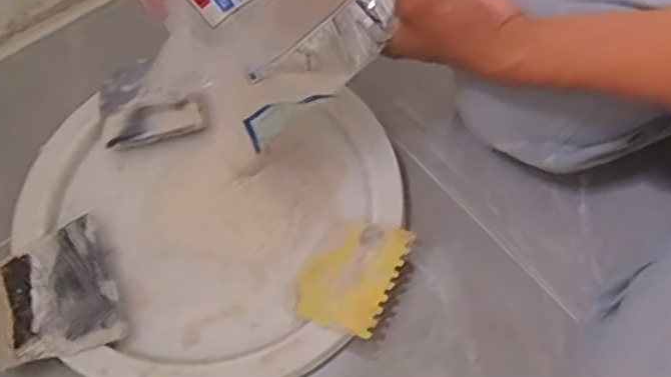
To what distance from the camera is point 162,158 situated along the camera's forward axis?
60.0cm

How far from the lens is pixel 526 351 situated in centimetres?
50.0

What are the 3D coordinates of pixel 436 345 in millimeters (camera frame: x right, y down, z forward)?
(73, 115, 514)

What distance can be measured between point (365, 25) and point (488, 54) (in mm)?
85

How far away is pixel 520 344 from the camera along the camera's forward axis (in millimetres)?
503

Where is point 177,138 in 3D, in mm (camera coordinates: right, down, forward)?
(-130, -41, 602)

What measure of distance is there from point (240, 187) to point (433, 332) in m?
0.180

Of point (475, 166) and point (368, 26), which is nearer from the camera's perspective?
point (368, 26)

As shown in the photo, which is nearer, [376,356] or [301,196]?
[376,356]

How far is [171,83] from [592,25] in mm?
251

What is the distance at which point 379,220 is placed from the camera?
54.6 cm

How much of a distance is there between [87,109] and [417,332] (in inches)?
13.38

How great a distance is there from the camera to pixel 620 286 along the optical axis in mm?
453

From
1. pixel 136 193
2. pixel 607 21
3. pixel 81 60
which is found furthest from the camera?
pixel 81 60

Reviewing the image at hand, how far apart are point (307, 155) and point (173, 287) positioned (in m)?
0.150

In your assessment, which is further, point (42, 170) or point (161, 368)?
point (42, 170)

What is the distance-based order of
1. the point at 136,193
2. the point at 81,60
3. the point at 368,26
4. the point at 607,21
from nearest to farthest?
the point at 607,21 < the point at 368,26 < the point at 136,193 < the point at 81,60

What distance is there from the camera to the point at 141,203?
586 mm

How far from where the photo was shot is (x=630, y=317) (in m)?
0.410

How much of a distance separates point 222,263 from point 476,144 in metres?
0.233

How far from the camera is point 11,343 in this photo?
52.1cm

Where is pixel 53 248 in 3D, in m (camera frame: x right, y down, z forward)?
(-0.217, 0.047, 0.564)

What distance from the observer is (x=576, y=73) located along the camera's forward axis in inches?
15.76
